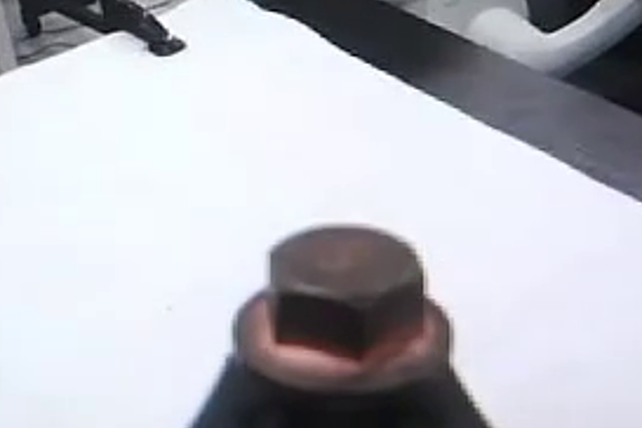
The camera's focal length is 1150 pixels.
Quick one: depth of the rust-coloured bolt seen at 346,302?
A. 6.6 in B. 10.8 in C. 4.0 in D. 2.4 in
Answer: C
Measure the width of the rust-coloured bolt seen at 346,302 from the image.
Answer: 0.6 in
